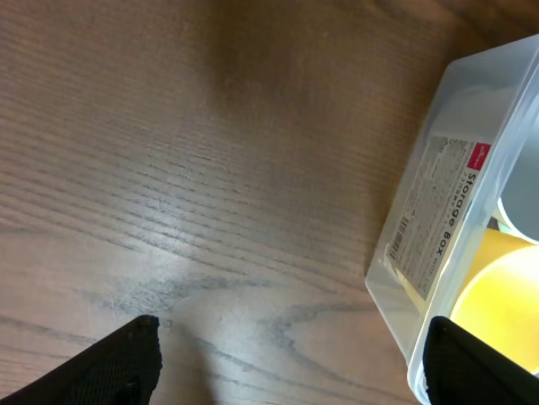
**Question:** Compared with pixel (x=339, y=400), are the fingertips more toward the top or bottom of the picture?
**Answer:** top

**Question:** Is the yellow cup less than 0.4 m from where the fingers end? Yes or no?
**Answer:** yes

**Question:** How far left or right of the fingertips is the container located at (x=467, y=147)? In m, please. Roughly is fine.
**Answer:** right: 0.09

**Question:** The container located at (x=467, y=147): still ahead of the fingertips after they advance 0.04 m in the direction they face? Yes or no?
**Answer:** yes

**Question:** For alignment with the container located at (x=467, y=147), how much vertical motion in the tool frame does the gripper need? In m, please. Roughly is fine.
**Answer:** up: 0.02

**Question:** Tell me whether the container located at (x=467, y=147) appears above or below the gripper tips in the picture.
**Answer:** above

